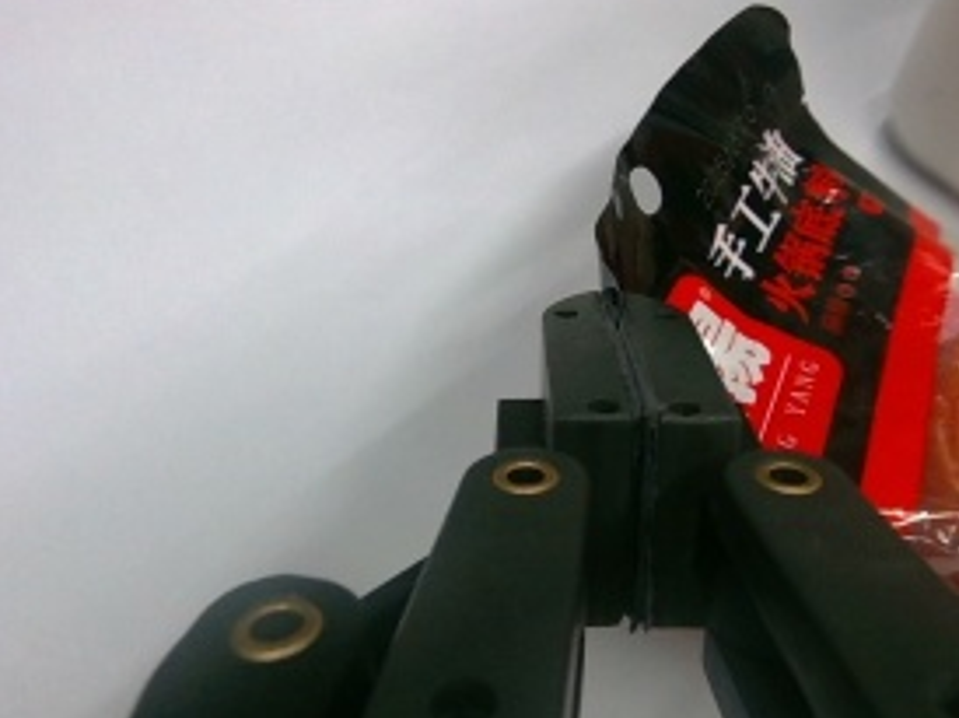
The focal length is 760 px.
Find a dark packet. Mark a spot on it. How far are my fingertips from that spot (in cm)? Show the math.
Where the fingertips would meet: pixel (593, 363), depth ≈ 10.8 cm
Dark packet: pixel (778, 246), depth ≈ 12.8 cm
Forward = object depth − fingertip depth = 12.8 − 10.8 = 2.0 cm
Right of the fingertips ≈ 3.2 cm
Down from the fingertips ≈ -2.1 cm
Total distance = √(forward² + right² + down²) = √(2.0² + 3.2² + (-2.1)²) = 4.3 cm
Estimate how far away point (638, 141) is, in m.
0.13
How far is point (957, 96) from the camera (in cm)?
17.4
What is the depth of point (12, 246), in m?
0.14
